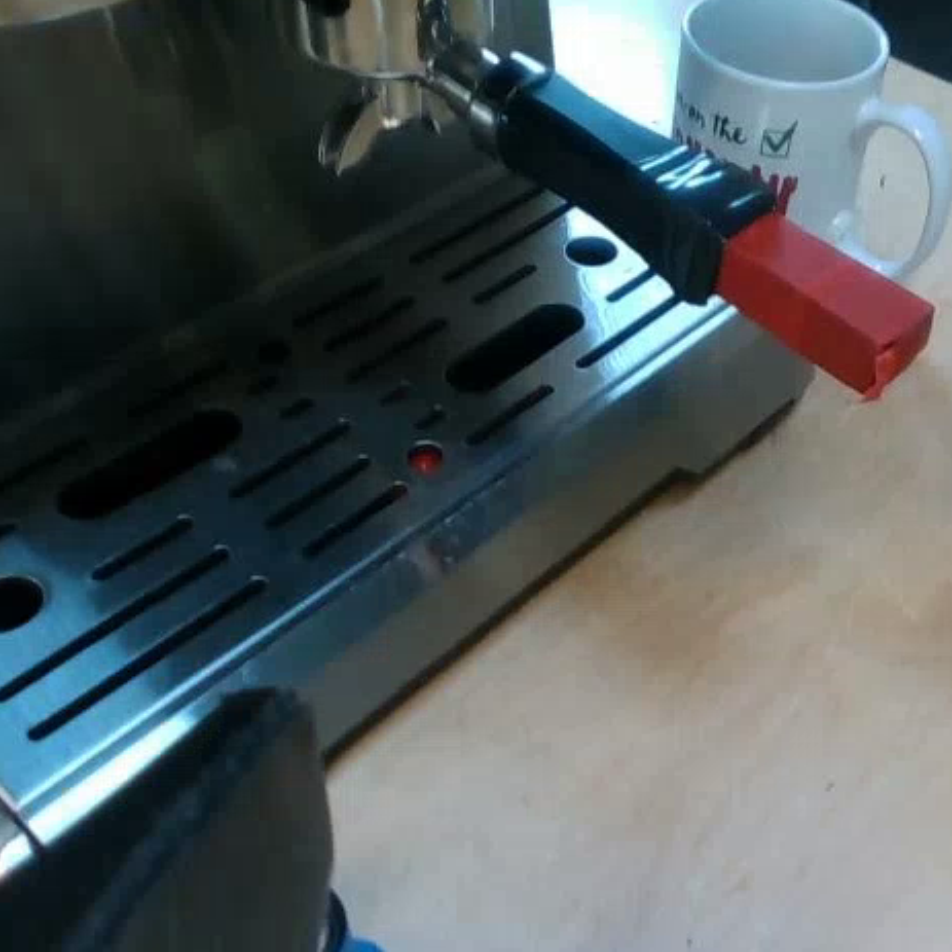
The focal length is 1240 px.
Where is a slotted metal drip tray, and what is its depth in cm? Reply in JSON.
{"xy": [161, 529], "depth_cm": 34.1}
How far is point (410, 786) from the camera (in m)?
0.355
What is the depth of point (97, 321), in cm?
37.1
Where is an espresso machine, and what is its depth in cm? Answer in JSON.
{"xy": [317, 381], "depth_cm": 38.7}
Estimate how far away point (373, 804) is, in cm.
35.1
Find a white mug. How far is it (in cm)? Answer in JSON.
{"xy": [765, 114], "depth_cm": 47.0}
